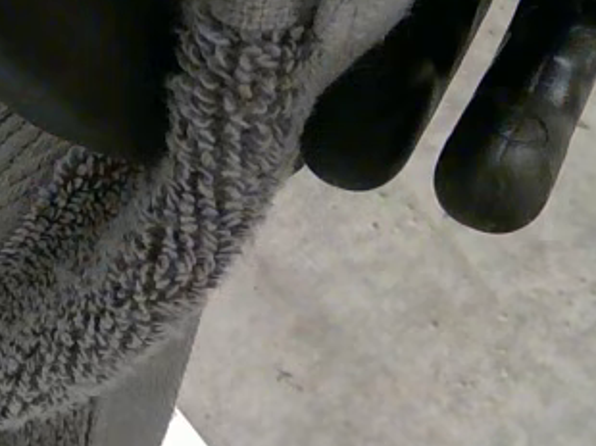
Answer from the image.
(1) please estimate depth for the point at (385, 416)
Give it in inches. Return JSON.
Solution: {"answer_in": 27.2}
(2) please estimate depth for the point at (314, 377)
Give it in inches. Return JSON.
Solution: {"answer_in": 27.7}
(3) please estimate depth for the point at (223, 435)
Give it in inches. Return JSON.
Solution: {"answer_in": 28.7}
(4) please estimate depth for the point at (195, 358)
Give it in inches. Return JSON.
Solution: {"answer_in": 28.6}
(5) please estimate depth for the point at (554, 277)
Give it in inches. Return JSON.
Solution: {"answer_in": 25.5}
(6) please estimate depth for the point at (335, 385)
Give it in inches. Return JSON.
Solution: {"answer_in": 27.5}
